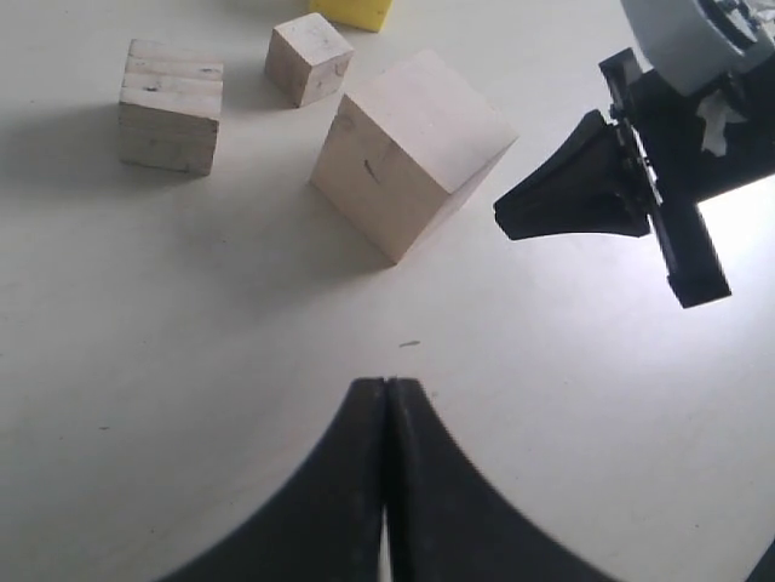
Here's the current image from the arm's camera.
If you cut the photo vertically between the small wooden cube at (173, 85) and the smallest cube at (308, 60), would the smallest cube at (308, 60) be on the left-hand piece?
no
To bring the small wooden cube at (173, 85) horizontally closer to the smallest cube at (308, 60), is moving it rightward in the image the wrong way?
no
